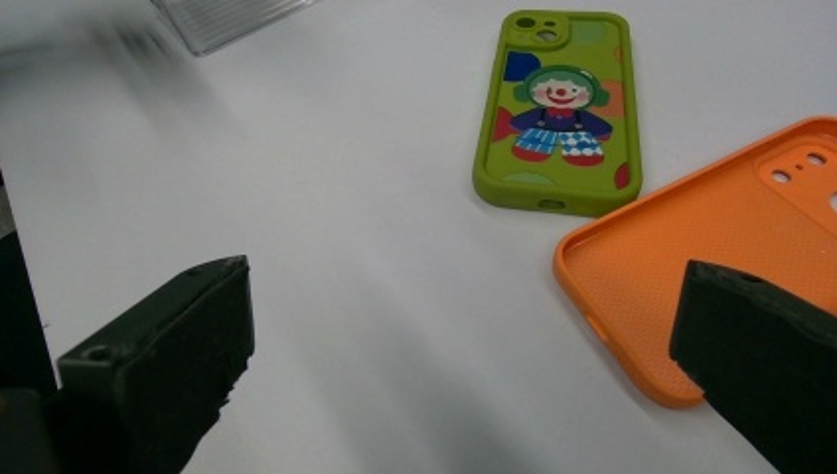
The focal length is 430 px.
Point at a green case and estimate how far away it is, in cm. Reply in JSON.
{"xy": [555, 162], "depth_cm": 19.9}
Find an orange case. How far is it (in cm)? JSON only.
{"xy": [745, 216], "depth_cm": 18.2}
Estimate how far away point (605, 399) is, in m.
0.149
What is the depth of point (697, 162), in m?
0.202
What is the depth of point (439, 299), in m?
0.178
